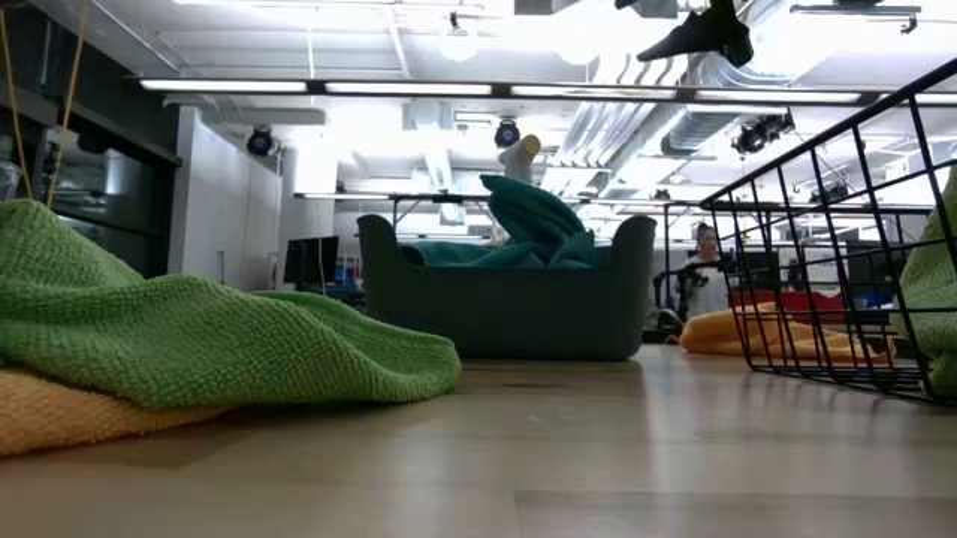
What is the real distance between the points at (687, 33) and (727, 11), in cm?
4.1
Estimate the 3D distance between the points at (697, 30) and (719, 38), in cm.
2.6
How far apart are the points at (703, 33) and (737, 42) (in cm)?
3.5
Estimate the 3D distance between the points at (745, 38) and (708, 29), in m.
0.036
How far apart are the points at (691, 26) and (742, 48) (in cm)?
5.3
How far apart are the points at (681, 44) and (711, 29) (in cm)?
2.9
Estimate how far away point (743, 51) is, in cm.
47.6
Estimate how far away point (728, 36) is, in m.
0.489
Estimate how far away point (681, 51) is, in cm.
47.9
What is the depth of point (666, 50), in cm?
48.0
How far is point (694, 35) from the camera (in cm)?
47.1
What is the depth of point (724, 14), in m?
0.472
